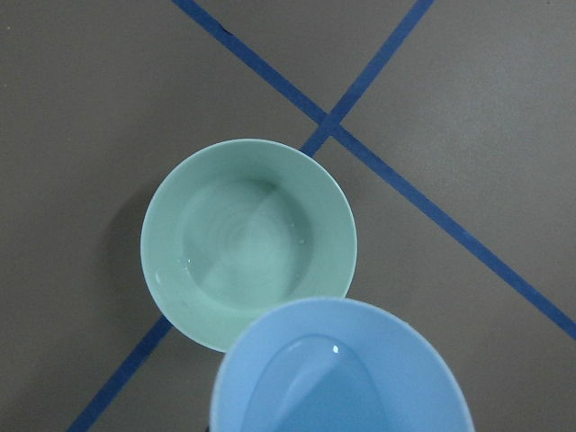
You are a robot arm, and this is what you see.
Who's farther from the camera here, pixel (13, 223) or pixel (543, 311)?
pixel (543, 311)

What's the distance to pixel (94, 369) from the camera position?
roughly 257 millimeters

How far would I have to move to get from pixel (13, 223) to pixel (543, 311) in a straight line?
roughly 362 millimeters

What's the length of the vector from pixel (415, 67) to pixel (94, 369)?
roughly 294 millimeters

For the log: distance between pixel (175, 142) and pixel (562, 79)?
roughly 288 millimeters

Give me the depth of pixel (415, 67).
roughly 297 millimeters

